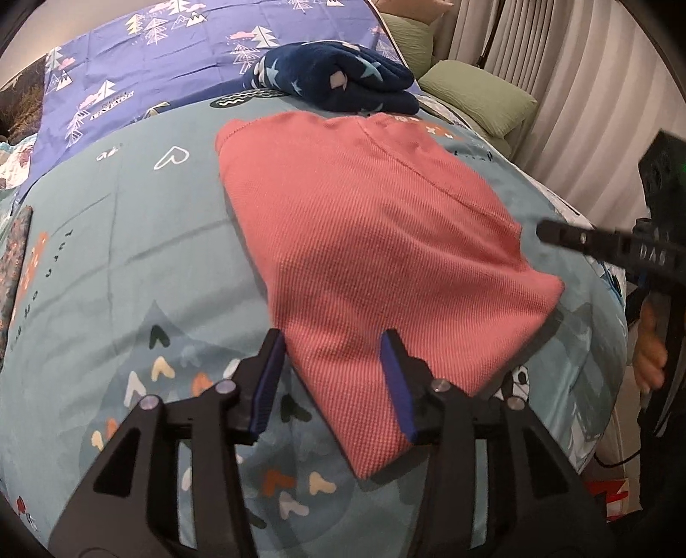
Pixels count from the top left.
larger camera distance pixel <419, 335> or pixel <335, 84>: Pixel <335, 84>
pixel <244, 453> z distance from camera: 92 mm
z offset pixel <530, 104> from pixel <374, 373>: 559 mm
viewer distance to pixel <402, 468>: 92 mm
pixel <280, 259> depth from viewpoint: 114 mm
